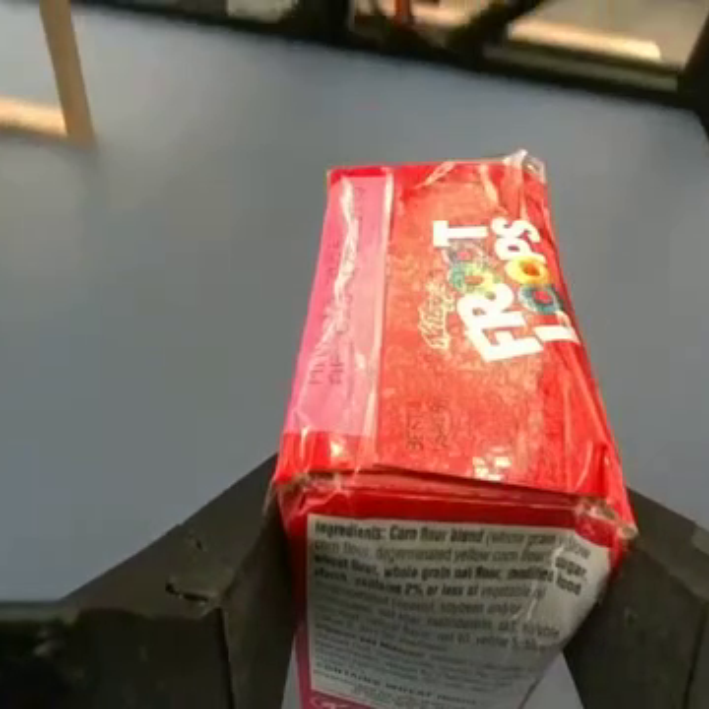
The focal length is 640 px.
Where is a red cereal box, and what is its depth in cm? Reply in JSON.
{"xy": [448, 483], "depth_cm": 7.1}
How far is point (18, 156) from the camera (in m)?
0.402
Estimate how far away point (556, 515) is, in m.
0.071
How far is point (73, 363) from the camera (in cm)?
28.9
